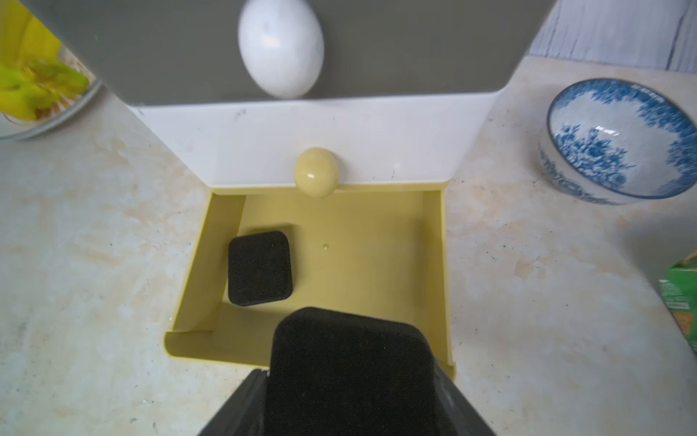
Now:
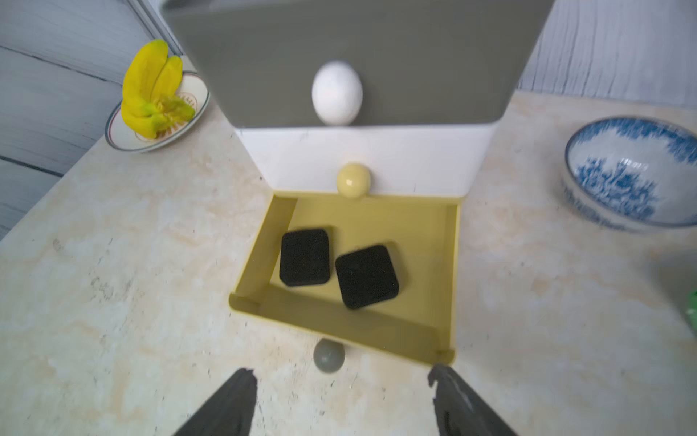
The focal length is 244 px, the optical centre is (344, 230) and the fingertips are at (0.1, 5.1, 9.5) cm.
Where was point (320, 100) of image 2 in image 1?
[255, 56]
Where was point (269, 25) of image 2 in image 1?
out of view
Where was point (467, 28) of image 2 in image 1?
out of view
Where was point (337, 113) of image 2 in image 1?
[286, 78]
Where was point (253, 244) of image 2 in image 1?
[193, 255]
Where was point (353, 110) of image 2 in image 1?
[310, 72]
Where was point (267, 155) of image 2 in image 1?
[190, 142]
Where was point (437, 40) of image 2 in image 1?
out of view
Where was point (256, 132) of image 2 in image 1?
[166, 110]
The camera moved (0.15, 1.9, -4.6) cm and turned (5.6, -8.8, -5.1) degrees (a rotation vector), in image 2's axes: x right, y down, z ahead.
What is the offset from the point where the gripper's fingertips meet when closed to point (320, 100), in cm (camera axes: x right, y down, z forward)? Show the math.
Match in image 1: (255, 56)
Lens distortion: small, but non-square pixels can throw off triangulation
Depth by eye: about 13.0 cm
Right of the camera: about -1.3 cm
Down from the camera: about -6.4 cm
Offset = (right, down, depth) - fingertips = (-1.3, -6.4, 13.0) - (0.1, 5.1, 9.5) = (-1.4, -11.5, 3.5) cm
Between the fingers? no
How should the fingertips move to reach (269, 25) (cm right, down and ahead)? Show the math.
Match in image 1: out of view, so can't triangulate
Depth by eye: about 12.0 cm
Right of the camera: about -3.7 cm
Down from the camera: about -9.4 cm
Offset = (right, down, depth) - fingertips = (-3.7, -9.4, 12.0) - (0.1, 5.1, 9.5) = (-3.8, -14.5, 2.5) cm
Between the fingers? no
